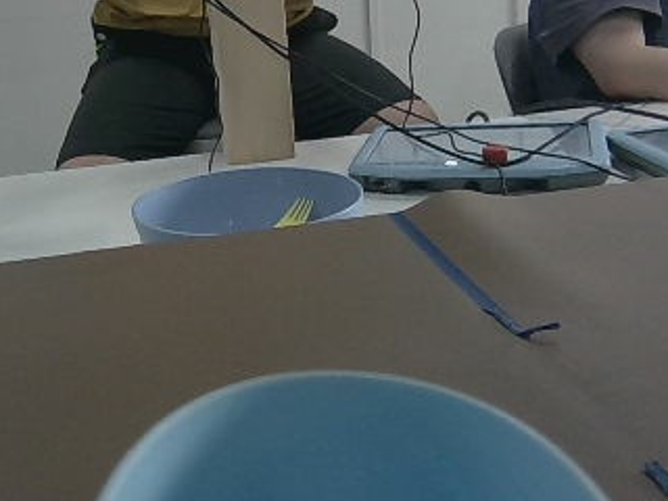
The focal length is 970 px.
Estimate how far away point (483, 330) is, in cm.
52.7
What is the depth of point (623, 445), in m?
0.409
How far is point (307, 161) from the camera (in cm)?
129.1
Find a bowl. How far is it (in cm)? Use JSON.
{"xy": [226, 203], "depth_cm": 89.8}
